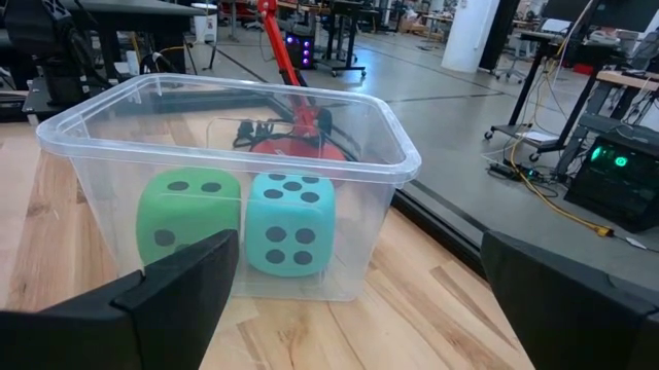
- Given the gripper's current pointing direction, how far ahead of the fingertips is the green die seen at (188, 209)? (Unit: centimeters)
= 12.2
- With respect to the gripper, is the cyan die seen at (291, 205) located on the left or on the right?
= left
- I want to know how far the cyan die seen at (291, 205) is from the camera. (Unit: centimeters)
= 23.8
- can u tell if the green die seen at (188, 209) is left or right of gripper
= left
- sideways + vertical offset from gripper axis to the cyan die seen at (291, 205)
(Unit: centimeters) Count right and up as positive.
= [-3.8, -4.0]
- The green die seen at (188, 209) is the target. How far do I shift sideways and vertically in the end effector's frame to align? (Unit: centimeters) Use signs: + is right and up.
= [-11.2, -4.4]
